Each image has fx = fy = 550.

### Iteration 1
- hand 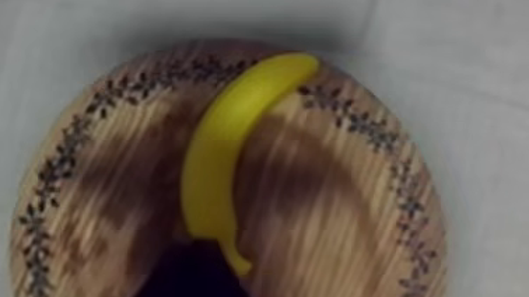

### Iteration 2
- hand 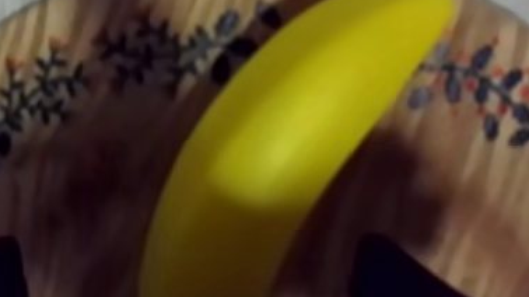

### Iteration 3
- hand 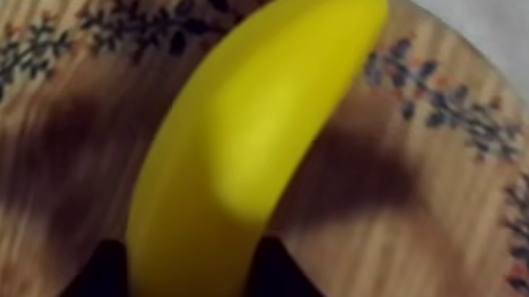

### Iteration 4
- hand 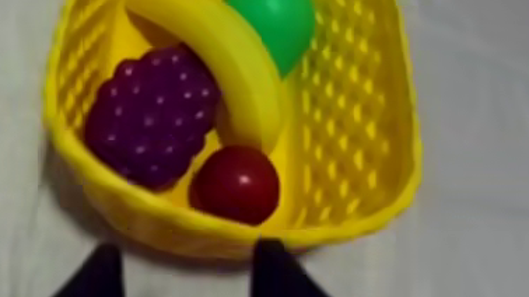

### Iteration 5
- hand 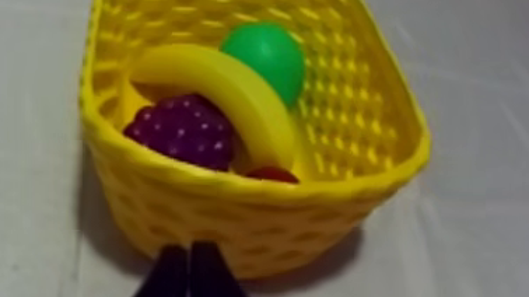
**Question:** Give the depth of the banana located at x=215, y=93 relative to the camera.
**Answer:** 343 mm.

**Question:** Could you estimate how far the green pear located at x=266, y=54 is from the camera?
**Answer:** 367 mm.

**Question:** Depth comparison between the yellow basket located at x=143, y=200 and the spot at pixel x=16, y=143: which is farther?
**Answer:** The spot at pixel x=16, y=143.

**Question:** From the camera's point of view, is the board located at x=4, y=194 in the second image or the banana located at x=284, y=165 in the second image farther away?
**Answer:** The board.

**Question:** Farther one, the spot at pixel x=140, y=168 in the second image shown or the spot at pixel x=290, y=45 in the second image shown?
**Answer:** The spot at pixel x=140, y=168 in the second image shown.

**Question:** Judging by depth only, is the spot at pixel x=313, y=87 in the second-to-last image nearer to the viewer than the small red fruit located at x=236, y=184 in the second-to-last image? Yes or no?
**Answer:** No.

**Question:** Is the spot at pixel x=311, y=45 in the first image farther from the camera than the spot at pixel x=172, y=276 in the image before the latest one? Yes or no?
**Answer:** Yes.

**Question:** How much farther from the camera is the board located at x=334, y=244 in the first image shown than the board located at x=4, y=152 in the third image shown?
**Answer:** 195 mm.

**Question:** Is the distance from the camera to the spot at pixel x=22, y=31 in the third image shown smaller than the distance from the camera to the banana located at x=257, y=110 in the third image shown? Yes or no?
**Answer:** No.

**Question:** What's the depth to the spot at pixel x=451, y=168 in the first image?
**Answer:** 372 mm.

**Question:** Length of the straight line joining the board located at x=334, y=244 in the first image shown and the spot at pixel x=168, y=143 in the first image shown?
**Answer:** 134 mm.

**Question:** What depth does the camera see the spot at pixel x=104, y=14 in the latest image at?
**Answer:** 298 mm.

